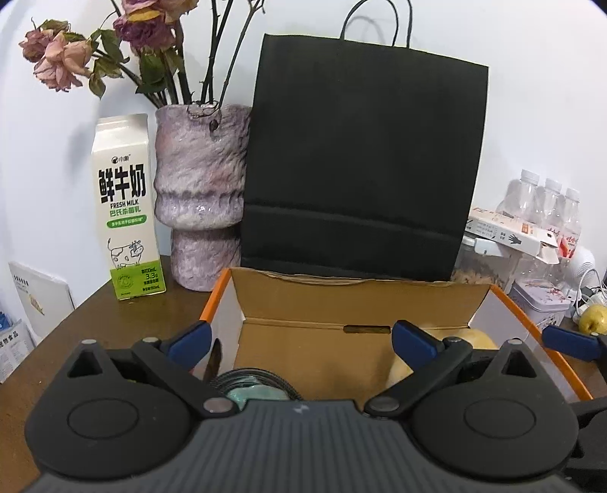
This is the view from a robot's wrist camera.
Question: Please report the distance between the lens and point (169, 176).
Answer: 29.0 cm

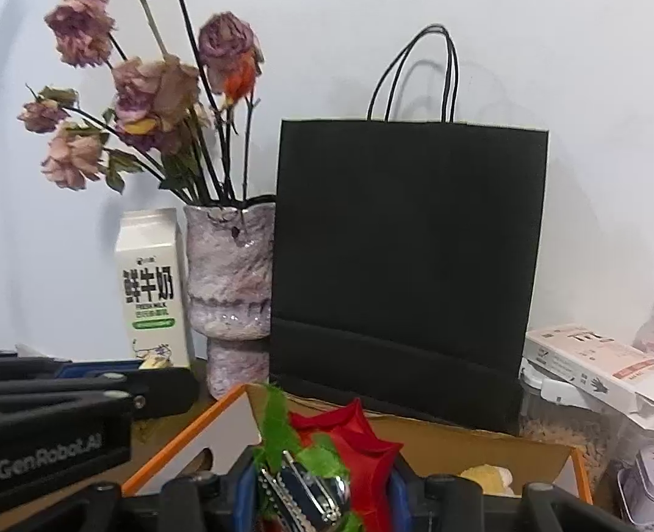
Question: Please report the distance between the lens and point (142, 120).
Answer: 37.5 cm

